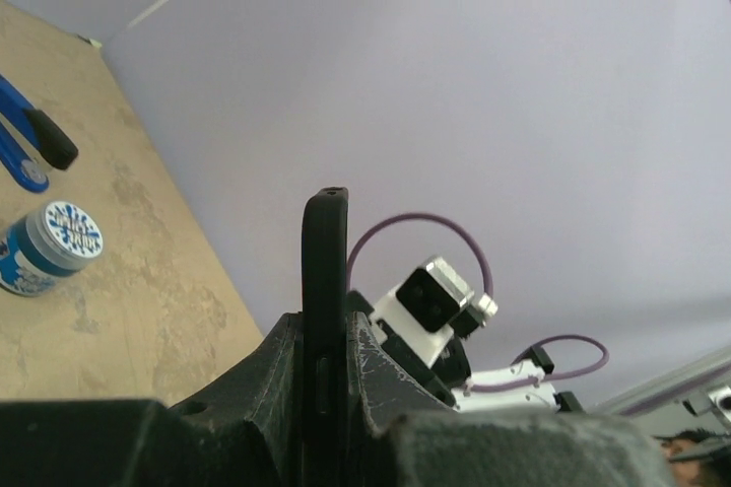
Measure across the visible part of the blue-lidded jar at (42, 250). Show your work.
Real size ≈ 5.9 cm
Endpoints: (22, 218), (61, 279)
Apparent size = √((61 - 22)² + (279 - 218)²) = 72 px
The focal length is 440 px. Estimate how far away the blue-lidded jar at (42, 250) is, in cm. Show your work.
Depth = focal length · real size / apparent size = 440 · 5.9 / 72 = 36.1 cm
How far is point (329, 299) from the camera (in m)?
0.12
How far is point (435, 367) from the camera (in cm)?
35.2
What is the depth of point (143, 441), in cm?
3.6
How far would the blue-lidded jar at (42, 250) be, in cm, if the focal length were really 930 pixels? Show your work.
Depth = focal length · real size / apparent size = 930 · 5.9 / 72 = 76.2 cm
